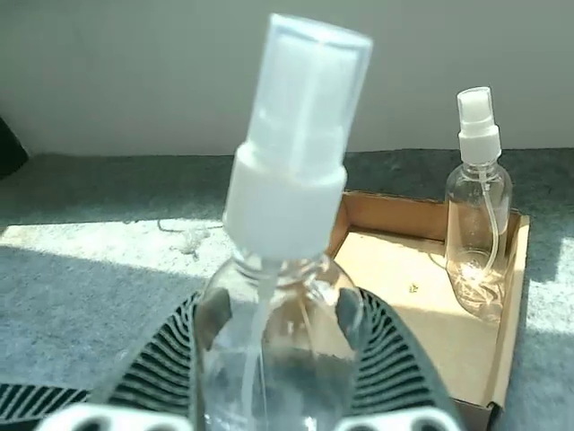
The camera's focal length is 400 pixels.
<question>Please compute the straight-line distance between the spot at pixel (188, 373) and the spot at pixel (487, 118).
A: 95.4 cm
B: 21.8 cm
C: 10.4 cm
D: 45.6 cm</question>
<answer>B</answer>
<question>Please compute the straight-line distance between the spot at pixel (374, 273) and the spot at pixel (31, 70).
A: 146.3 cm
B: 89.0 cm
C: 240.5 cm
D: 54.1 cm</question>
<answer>D</answer>
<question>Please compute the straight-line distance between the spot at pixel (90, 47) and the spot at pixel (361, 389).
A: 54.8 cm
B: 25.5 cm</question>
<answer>A</answer>
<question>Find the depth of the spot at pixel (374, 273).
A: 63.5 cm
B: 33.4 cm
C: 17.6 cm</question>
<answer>B</answer>
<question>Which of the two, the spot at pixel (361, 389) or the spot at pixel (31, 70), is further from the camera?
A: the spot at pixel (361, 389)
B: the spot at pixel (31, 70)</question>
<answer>B</answer>
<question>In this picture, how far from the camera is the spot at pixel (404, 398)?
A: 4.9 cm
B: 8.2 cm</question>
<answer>B</answer>
